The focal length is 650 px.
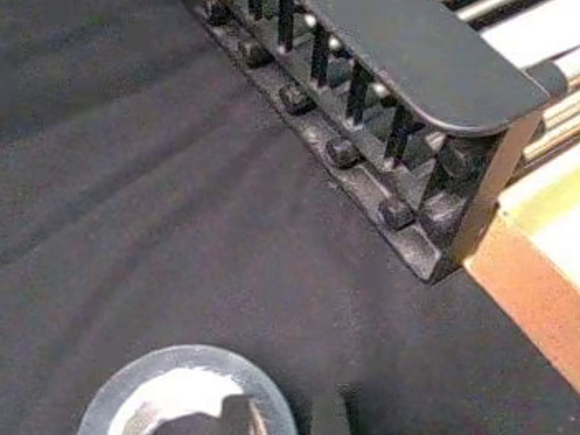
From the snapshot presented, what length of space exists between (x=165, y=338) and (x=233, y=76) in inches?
4.83

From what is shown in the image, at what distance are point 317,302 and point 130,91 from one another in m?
0.125

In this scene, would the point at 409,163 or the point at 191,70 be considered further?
the point at 191,70

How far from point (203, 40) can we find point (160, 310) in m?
0.134

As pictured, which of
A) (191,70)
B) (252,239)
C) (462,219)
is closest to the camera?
(462,219)

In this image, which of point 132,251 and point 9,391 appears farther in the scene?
point 132,251

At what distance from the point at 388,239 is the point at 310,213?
0.030 meters

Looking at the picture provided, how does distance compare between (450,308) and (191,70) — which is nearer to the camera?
(450,308)

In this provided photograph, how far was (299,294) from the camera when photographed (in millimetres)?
223

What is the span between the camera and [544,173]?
204mm

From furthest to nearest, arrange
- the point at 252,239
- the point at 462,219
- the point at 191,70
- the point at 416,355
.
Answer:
the point at 191,70 > the point at 252,239 > the point at 416,355 > the point at 462,219

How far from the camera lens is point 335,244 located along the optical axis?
9.21 inches

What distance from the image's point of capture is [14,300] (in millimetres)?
219

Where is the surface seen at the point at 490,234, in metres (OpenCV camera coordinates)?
(0.063, 0.005, 0.208)

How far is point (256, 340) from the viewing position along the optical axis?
0.699 ft

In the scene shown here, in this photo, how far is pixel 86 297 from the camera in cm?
22.0

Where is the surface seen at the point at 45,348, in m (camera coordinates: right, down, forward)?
(-0.081, 0.043, 0.210)

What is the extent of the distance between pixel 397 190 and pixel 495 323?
5.5 centimetres

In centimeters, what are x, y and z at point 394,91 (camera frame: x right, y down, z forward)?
(2.5, -3.0, 15.7)

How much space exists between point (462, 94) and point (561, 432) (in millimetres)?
112

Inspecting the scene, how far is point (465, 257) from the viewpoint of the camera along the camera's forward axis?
0.224 metres

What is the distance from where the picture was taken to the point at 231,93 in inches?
10.81

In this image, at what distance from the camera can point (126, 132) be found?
0.261 metres
